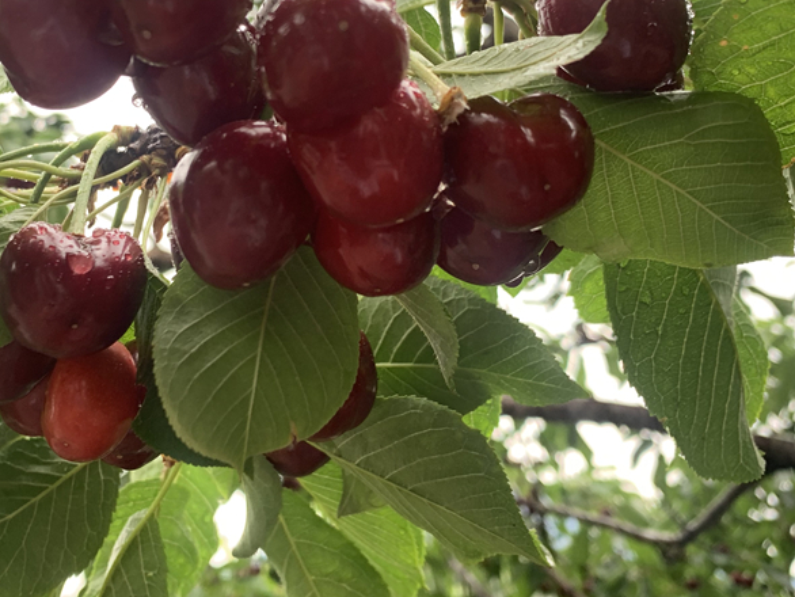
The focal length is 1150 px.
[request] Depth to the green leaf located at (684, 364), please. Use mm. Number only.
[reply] 211
